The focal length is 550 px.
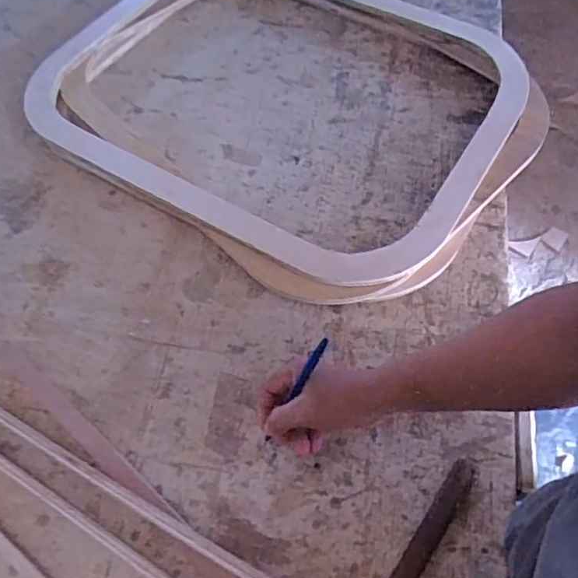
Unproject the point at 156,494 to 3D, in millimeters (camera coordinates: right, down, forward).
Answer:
(-134, 210, 582)

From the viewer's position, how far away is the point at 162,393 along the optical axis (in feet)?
2.083

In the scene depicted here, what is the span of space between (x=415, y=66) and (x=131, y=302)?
57.7 cm

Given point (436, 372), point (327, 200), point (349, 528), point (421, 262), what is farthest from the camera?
point (327, 200)

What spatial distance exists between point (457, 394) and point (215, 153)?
505 mm

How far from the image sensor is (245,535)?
1.832ft

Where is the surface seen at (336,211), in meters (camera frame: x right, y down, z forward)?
(0.065, -0.106, 0.743)

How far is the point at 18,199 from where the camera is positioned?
77.9 cm

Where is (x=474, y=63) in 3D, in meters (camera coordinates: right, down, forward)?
(0.296, -0.360, 0.850)

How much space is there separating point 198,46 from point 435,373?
2.316 feet

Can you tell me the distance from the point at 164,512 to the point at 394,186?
0.490m

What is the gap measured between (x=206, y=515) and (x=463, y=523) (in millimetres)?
257

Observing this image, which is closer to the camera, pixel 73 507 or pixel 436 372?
pixel 436 372

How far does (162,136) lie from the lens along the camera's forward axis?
821mm

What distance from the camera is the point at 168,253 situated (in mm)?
728

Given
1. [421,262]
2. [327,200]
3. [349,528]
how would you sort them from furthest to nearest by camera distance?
[327,200]
[421,262]
[349,528]

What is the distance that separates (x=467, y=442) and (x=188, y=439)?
0.299 meters

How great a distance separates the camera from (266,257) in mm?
681

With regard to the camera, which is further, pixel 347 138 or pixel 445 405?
pixel 347 138

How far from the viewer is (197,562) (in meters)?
0.544

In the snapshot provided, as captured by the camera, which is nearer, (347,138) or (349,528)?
(349,528)

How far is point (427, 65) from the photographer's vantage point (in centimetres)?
87.0

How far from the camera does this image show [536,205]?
163.0 centimetres
